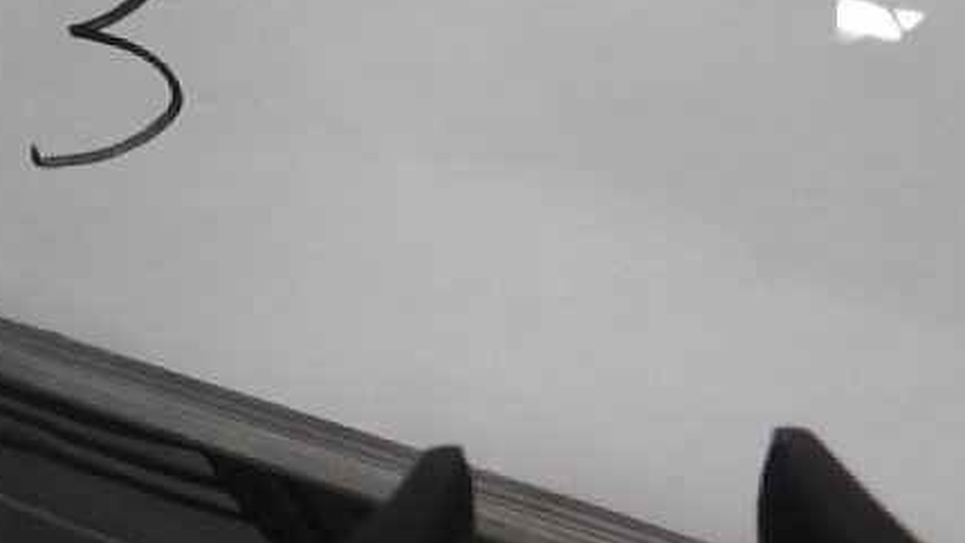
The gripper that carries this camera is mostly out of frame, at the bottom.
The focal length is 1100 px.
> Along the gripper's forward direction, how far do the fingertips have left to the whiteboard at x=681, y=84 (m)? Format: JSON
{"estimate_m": 0.163}
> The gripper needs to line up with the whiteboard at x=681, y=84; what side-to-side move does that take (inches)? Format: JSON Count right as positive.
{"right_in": 0.6}
